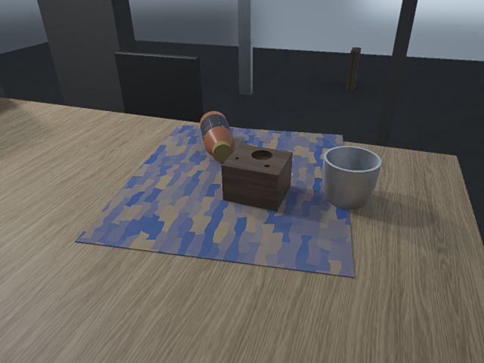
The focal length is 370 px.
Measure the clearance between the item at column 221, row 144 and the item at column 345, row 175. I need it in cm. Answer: approx. 14.6 centimetres
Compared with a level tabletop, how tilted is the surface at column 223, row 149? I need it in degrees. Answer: approx. 89 degrees
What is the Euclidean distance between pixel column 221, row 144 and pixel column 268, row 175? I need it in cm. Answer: approx. 13.2 centimetres
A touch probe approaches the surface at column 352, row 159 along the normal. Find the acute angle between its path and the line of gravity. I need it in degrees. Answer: approx. 87 degrees
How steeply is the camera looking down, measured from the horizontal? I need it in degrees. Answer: approx. 31 degrees
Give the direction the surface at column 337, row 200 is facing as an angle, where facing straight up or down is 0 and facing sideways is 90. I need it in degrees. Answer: approx. 76 degrees
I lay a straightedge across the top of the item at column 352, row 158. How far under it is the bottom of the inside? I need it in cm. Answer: approx. 5.7 centimetres
